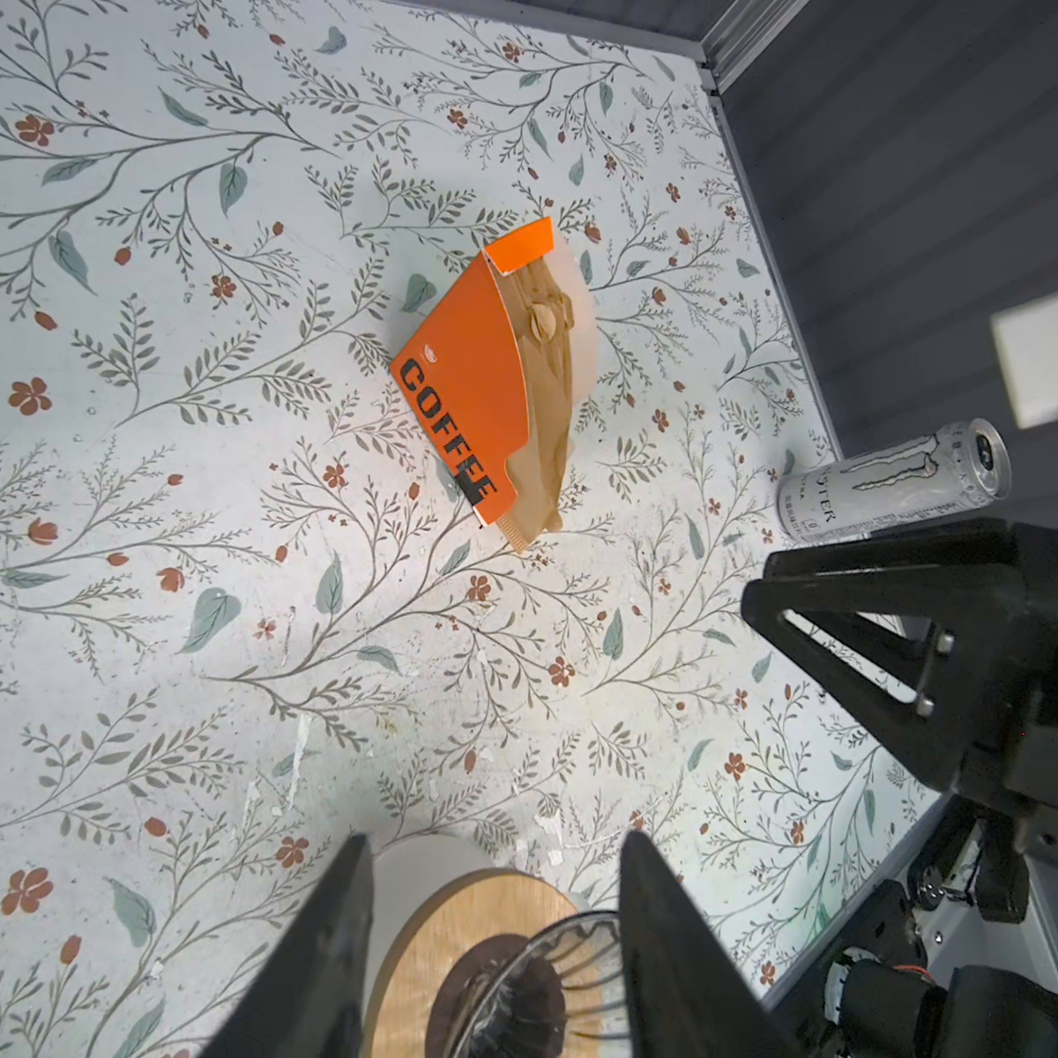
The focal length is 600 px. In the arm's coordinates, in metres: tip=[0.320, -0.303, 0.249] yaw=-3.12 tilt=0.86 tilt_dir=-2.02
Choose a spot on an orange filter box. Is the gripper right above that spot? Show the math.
Orange filter box: at (495, 409)
Where the gripper would land: (266, 763)
Gap right in the image ≈ 0.090 m
Gap up in the image ≈ 0.165 m
Image right, in the arm's axes = (cos(yaw), sin(yaw)) = (cos(-3.12), sin(-3.12)) = (-1.000, -0.022)
Image up, in the arm's axes = (-sin(yaw), cos(yaw)) = (0.022, -1.000)
Move = gap right × image right + gap up × image up = 0.090 × (-1.000, -0.022) + 0.165 × (0.022, -1.000) = (-0.086, -0.167) m
Goal = tip + move = (0.320, -0.303) + (-0.086, -0.167) = (0.234, -0.470) m
Length of the move = √((-0.086)² + (-0.167)²) = 0.188 m
Lined up (within 0.02 m)? 0.188 ≥ 0.02, so no
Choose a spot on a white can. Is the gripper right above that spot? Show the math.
White can: at (936, 475)
Where the gripper would land: (266, 763)
Gap right in the image ≈ 0.403 m
Gap up in the image ≈ 0.164 m
Image right, in the arm's axes = (cos(yaw), sin(yaw)) = (cos(-3.12), sin(-3.12)) = (-1.000, -0.022)
Image up, in the arm's axes = (-sin(yaw), cos(yaw)) = (0.022, -1.000)
Move = gap right × image right + gap up × image up = 0.403 × (-1.000, -0.022) + 0.164 × (0.022, -1.000) = (-0.399, -0.173) m
Goal = tip + move = (0.320, -0.303) + (-0.399, -0.173) = (-0.079, -0.476) m
Length of the move = √((-0.399)² + (-0.173)²) = 0.435 m
Lined up (within 0.02 m)? 0.435 ≥ 0.02, so no
